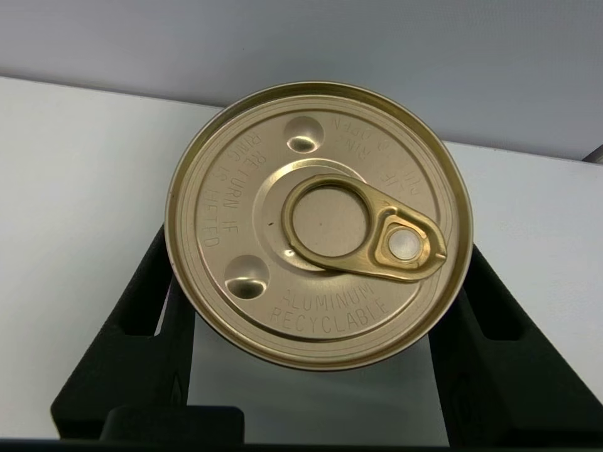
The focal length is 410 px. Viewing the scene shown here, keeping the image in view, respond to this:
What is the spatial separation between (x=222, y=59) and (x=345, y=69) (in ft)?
0.13

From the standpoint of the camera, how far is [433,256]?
8.9cm

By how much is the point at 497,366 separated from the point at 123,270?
0.364 ft

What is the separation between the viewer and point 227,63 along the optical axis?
13.4 centimetres

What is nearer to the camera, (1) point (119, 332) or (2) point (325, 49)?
(1) point (119, 332)

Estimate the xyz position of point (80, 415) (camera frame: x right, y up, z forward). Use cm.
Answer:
(-3.7, -3.1, 6.4)

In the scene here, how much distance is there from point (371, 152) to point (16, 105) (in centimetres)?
14.5

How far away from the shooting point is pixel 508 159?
139 mm

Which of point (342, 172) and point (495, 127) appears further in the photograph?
point (495, 127)

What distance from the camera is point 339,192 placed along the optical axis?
0.305ft

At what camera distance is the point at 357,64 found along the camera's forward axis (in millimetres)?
126

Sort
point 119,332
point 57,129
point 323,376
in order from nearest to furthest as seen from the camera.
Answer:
point 119,332, point 323,376, point 57,129

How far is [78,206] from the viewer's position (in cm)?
14.0

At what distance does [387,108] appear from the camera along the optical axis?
99mm

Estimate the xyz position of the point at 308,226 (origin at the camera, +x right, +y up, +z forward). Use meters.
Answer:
(0.001, 0.000, 0.090)

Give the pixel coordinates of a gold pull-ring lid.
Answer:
(319, 225)

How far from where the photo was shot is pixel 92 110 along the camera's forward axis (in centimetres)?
15.1
